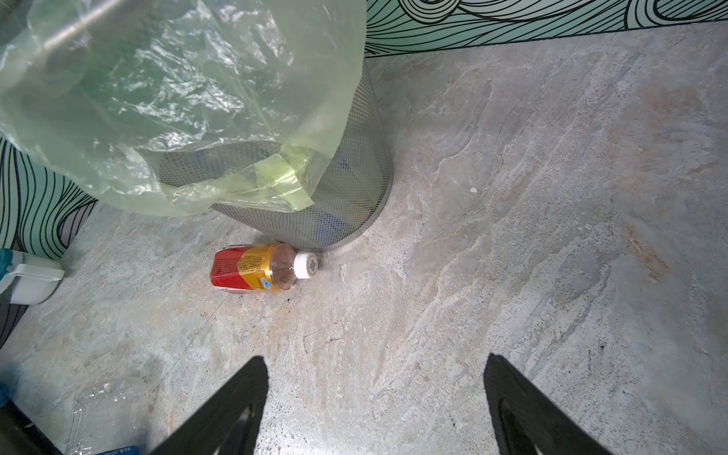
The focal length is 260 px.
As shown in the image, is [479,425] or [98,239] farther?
[98,239]

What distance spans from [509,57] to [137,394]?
0.71m

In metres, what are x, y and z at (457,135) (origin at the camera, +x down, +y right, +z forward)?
(-0.121, 0.126, 0.369)

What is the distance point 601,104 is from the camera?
32.5 centimetres

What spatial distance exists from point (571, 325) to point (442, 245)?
5.57 inches

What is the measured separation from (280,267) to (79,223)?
638mm

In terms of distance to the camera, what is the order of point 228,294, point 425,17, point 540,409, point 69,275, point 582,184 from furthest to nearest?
point 69,275 → point 425,17 → point 228,294 → point 582,184 → point 540,409

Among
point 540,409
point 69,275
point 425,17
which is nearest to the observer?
point 540,409

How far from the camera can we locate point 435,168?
0.36m

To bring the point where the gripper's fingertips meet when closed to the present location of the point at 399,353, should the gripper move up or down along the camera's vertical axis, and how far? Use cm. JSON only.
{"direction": "down", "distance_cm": 8.0}

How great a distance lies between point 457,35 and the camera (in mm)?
443

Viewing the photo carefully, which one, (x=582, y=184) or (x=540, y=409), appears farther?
(x=582, y=184)

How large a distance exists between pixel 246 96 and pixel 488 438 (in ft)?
1.02

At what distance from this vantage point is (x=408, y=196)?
0.35 meters

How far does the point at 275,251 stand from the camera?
0.32 meters

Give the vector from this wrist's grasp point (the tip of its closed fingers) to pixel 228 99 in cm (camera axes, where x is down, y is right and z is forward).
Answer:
(-10.6, -6.7, 2.5)

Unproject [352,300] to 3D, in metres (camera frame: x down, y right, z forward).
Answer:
(0.088, -0.021, 0.318)

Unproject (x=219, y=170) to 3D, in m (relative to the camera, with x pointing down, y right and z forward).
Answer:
(-0.034, -0.100, 0.170)

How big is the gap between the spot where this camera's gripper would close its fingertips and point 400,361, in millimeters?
204

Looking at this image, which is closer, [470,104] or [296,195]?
[296,195]

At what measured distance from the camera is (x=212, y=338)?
350mm

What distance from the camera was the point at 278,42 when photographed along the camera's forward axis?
0.370ft

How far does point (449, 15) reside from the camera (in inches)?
16.74

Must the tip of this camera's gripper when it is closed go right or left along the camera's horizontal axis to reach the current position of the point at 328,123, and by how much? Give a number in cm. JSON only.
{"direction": "left", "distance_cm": 2.4}

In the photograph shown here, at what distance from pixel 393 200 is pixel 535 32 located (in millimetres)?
346

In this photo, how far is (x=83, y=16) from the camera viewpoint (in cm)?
9.4

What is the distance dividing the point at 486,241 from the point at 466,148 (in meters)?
0.13
